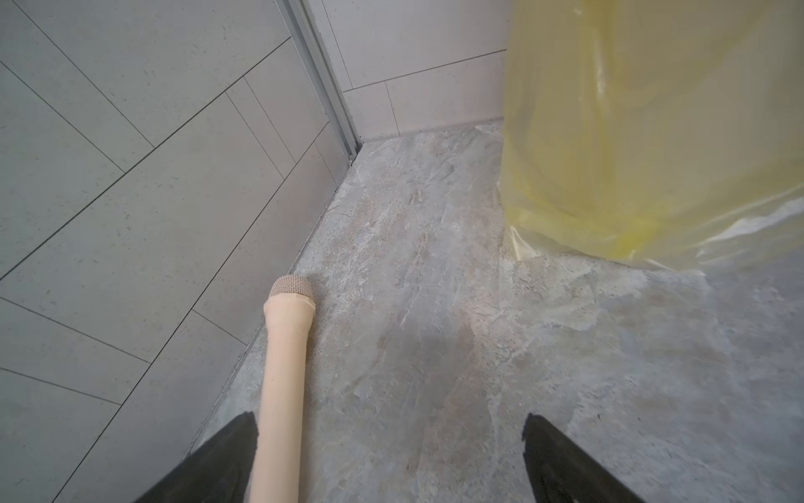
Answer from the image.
In the photo, does the stick located at (283,392) appear to the left of the hand?
Answer: Yes
Is the gripper going to be short of the stick located at (283,392) even after moving 0.06 m in the direction it points?
Answer: Yes
